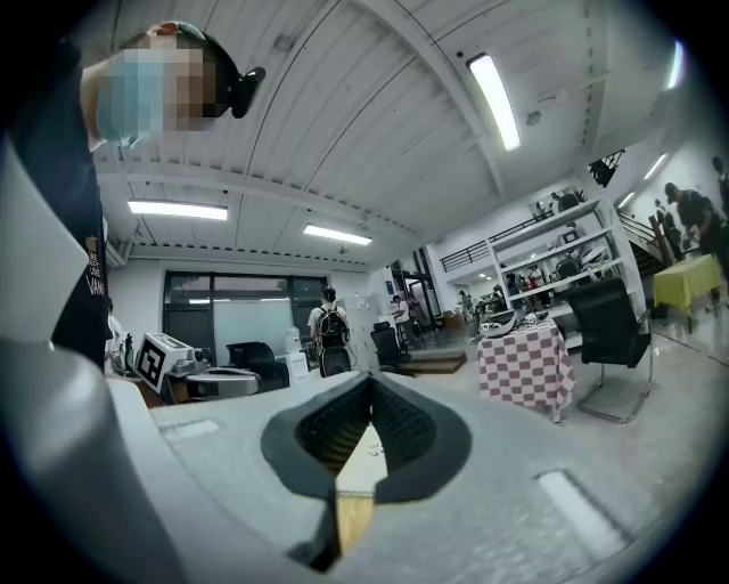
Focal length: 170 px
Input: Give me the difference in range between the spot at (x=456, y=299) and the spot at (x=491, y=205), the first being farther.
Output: Approximately 285 cm.
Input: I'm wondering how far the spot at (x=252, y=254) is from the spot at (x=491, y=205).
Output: Approximately 487 cm.
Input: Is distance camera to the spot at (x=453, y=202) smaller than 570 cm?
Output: Yes.
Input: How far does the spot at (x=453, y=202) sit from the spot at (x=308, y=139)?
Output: Approximately 272 cm.
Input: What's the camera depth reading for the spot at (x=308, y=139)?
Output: Approximately 140 cm.
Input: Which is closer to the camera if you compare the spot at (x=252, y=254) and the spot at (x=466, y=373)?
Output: The spot at (x=466, y=373).
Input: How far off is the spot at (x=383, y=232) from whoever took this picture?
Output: Approximately 357 cm.
